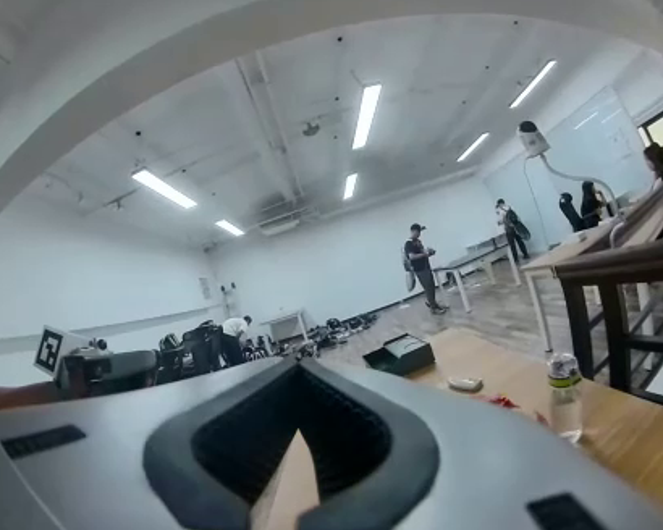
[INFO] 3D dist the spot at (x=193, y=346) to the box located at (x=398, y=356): 2.2 metres
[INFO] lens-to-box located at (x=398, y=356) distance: 1.0 metres
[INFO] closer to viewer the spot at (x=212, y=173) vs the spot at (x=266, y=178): The spot at (x=212, y=173)
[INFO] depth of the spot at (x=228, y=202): 4.8 metres
